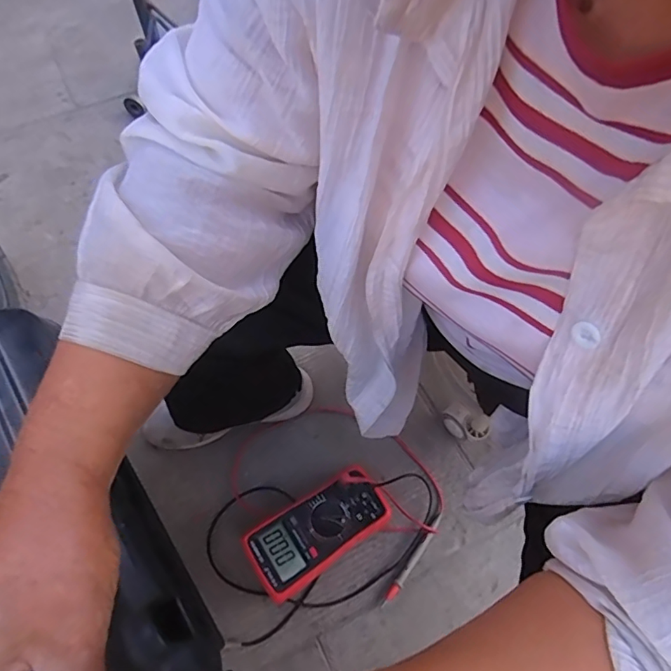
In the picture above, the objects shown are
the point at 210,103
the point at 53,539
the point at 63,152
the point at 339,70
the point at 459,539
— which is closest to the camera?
the point at 53,539

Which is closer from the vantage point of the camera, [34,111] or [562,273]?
[562,273]

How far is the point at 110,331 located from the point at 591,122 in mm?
236

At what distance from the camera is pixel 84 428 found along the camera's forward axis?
231 millimetres

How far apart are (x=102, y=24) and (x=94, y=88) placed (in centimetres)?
30.2

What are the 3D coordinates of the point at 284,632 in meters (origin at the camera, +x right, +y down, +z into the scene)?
(-0.067, 0.392, 0.667)

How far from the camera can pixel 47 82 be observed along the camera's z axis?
1.354 meters

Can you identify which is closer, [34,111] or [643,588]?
[643,588]

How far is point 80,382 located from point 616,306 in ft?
0.789

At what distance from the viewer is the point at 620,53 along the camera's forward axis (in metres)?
0.180

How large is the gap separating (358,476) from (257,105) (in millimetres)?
550

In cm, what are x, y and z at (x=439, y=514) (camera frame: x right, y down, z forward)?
(15.2, 26.1, 73.8)

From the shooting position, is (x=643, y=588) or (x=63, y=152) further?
(x=63, y=152)

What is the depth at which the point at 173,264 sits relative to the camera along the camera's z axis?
25.9cm

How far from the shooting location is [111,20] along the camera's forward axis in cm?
149.5

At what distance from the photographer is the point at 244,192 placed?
0.970 feet

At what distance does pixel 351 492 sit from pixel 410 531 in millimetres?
107

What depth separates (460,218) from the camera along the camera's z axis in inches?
10.19

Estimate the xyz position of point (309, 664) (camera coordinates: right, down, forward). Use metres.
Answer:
(-0.033, 0.422, 0.648)

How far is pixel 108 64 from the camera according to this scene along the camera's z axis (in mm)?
1386

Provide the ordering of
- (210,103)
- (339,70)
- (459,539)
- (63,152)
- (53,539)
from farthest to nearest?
1. (63,152)
2. (459,539)
3. (210,103)
4. (339,70)
5. (53,539)

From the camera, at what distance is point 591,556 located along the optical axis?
0.192 m

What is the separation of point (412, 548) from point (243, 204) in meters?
0.584
